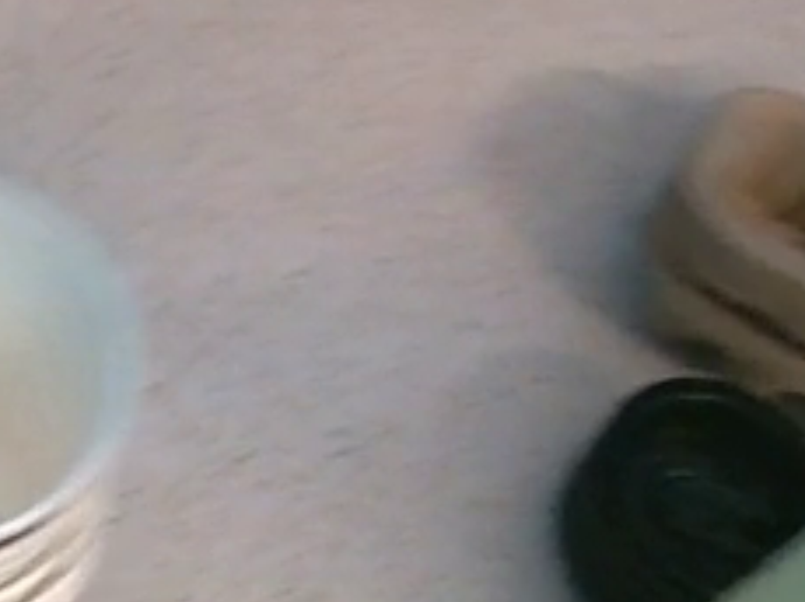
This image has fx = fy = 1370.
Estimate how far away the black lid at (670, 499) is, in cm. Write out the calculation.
Actual span ~ 9.6 cm
Endpoints: (568, 579), (781, 414)
Span in pixels = sqrt((781 - 568)**2 + (579 - 414)**2) = 269 px
Distance = focal length * actual span / span in pixels = 1370 * 9.6 / 269 = 48.9 cm
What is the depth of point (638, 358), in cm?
55.7
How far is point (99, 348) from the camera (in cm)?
28.1
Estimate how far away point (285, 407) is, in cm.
49.8
